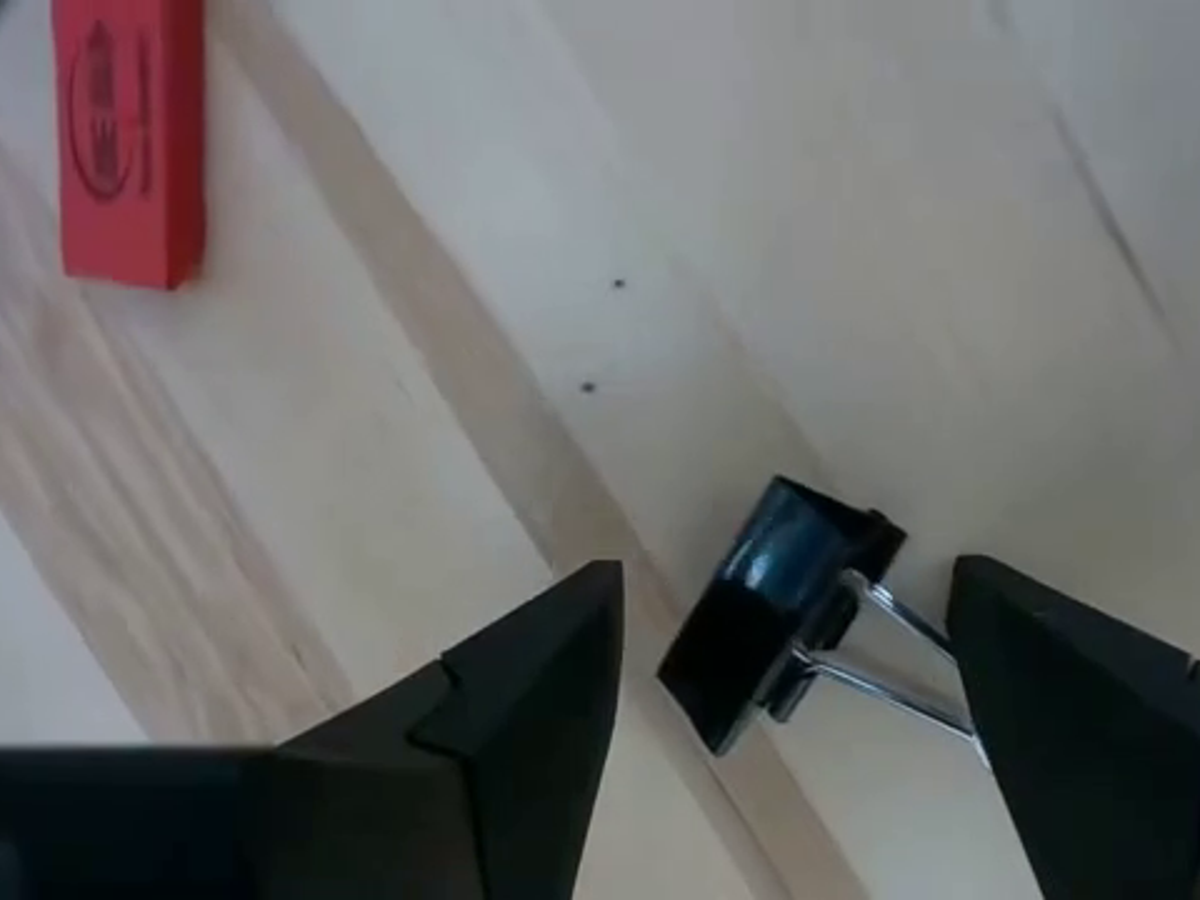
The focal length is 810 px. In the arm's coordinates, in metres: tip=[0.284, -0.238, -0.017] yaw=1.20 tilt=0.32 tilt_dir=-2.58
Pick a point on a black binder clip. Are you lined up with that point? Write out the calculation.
Black binder clip: pixel (776, 613)
Spot straight below the gripper: (792, 598)
Gap right in the image ≈ 0.001 m
Gap up in the image ≈ 0.004 m
Image right, in the arm's axes = (cos(yaw), sin(yaw)) = (cos(1.20), sin(1.20)) = (0.362, 0.932)
Image up, in the arm's axes = (-sin(yaw), cos(yaw)) = (-0.932, 0.362)
Move = gap right × image right + gap up × image up = 0.001 × (0.362, 0.932) + 0.004 × (-0.932, 0.362) = (-0.003, 0.002) m
Goal = tip + move = (0.284, -0.238) + (-0.003, 0.002) = (0.281, -0.236) m
Length of the move = √((-0.003)² + 0.002²) = 0.004 m
Lined up (within 0.02 m)? 0.004 < 0.02, so yes
